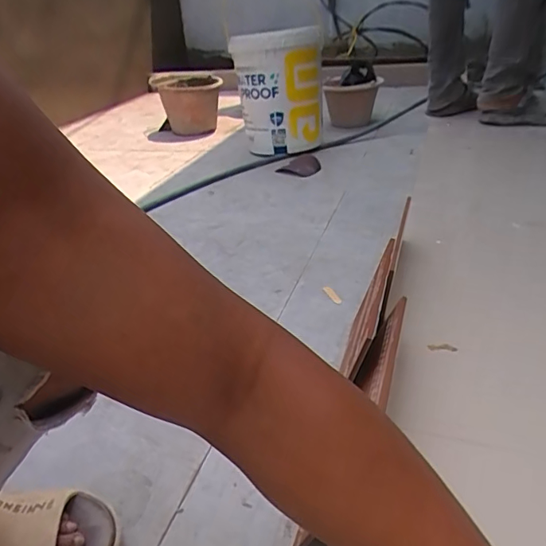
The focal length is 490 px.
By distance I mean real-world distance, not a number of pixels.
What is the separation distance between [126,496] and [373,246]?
69.7cm

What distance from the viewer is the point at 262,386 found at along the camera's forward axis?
0.889 feet

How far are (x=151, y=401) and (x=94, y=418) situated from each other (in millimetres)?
482

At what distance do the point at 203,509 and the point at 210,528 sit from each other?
24mm

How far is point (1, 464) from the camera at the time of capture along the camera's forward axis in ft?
1.028

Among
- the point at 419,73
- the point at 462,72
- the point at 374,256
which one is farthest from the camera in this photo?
the point at 419,73

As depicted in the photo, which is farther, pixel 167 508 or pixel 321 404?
pixel 167 508

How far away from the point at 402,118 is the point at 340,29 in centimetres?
69.5

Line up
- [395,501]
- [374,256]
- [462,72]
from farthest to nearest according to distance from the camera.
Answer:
1. [462,72]
2. [374,256]
3. [395,501]

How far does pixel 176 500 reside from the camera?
56.4 cm

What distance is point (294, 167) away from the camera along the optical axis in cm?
146.1

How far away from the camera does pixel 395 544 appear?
0.852ft

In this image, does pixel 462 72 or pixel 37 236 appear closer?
pixel 37 236

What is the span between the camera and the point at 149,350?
240mm

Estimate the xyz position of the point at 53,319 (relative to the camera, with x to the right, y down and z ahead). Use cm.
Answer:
(-9.8, 2.1, 22.0)

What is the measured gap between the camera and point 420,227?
1018 millimetres

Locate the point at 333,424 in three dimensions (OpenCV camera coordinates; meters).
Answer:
(0.033, 0.082, 0.267)

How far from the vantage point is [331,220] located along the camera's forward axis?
1185 millimetres

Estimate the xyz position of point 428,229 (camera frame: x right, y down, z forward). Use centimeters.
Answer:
(31.9, -8.9, 101.0)

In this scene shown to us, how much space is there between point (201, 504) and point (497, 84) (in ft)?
4.403

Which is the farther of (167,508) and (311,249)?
(311,249)

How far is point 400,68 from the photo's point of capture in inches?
90.41

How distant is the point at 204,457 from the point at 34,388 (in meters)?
0.363
